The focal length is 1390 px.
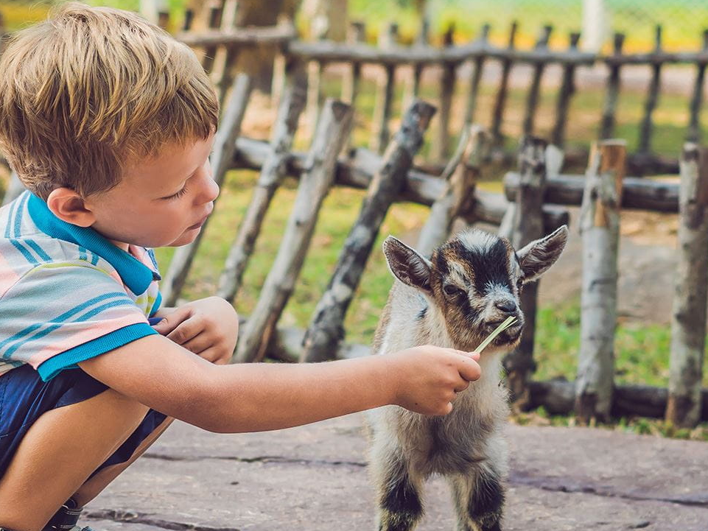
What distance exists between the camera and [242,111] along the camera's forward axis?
18.9 feet

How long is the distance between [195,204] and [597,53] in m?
8.07

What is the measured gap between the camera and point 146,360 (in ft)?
7.87

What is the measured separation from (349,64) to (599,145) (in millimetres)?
4759

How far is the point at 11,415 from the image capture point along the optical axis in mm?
2515

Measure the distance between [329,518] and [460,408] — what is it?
73cm

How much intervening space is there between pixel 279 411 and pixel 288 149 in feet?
10.4

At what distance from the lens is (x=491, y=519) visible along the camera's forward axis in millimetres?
3039

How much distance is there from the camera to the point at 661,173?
1021 cm

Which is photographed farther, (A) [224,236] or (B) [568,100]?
(B) [568,100]

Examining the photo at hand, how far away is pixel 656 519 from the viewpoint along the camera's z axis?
3.66 m

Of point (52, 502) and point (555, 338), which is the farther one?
point (555, 338)

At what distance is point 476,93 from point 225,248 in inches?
115

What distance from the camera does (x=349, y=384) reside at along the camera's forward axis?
2.42 m

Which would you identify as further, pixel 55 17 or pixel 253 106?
pixel 253 106

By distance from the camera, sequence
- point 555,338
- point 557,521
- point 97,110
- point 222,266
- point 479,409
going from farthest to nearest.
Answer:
point 222,266, point 555,338, point 557,521, point 479,409, point 97,110

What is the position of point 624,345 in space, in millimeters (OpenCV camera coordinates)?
(1182, 353, 6109)

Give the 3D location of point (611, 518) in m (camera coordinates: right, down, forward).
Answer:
(0.68, 0.67, 3.65)

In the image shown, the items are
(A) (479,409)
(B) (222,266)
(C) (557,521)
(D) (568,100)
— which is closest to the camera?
(A) (479,409)

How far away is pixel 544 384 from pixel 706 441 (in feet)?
2.03

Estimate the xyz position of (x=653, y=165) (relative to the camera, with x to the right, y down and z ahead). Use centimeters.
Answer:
(215, -72, 1011)

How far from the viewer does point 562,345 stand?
5.96 metres

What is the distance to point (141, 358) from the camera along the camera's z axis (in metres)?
2.40
